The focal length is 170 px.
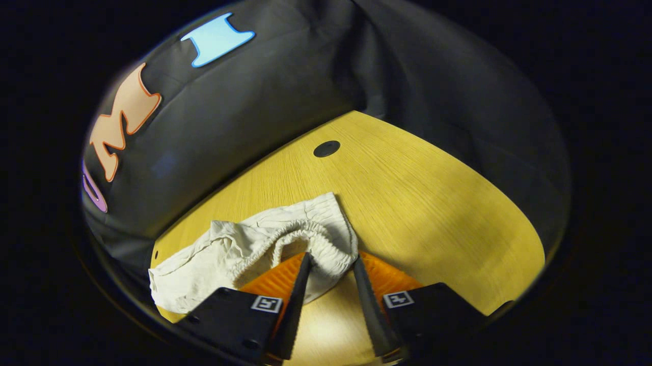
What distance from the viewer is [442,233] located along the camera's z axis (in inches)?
4.78

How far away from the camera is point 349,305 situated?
10.7 centimetres

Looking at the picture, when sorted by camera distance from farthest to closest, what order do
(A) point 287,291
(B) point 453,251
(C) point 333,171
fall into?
(C) point 333,171 → (B) point 453,251 → (A) point 287,291

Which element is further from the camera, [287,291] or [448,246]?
[448,246]

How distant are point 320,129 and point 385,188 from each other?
26.5 centimetres

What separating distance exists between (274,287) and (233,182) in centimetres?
37.2

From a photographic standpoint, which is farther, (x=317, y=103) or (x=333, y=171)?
(x=317, y=103)

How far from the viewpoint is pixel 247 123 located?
0.309 m

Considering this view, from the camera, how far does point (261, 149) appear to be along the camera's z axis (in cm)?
37.2

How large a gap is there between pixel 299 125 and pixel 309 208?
26.5 cm

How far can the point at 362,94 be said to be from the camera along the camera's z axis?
36.6 cm

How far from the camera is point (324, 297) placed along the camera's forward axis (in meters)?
0.120

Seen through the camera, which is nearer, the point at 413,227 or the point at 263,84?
the point at 413,227

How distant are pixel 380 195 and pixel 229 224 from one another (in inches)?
8.05

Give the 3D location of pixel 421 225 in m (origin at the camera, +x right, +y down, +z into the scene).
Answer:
(0.093, 0.043, 0.137)

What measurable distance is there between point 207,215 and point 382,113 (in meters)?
0.569

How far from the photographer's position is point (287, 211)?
0.208 meters

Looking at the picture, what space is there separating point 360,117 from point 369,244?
32.4cm

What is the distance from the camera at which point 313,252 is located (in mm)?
133

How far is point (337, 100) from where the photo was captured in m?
0.354

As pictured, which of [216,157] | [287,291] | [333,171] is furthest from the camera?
[216,157]

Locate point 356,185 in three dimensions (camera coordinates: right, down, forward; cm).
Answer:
(3.8, -0.3, 20.9)

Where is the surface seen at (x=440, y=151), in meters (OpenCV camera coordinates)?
(0.160, -0.057, 0.186)
